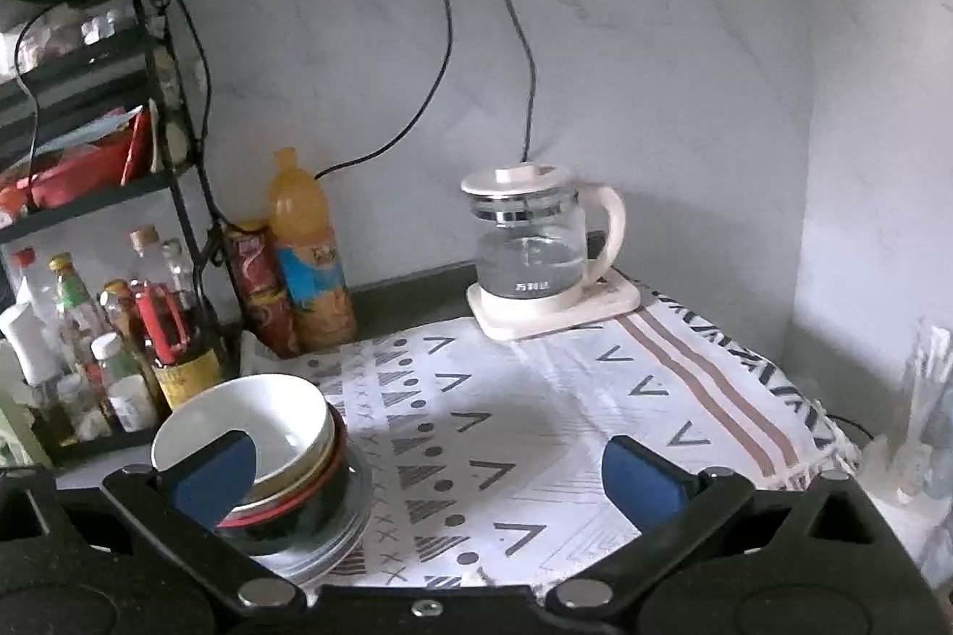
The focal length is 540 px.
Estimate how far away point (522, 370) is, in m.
0.644
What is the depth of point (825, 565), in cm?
5.1
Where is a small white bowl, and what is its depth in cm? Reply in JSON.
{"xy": [288, 423], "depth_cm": 47.7}
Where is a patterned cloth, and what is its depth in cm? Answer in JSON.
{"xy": [481, 439], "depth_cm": 54.8}
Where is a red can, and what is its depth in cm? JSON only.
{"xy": [272, 318], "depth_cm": 74.6}
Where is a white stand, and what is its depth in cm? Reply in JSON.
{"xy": [502, 318], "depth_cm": 71.7}
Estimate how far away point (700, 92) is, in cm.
82.3
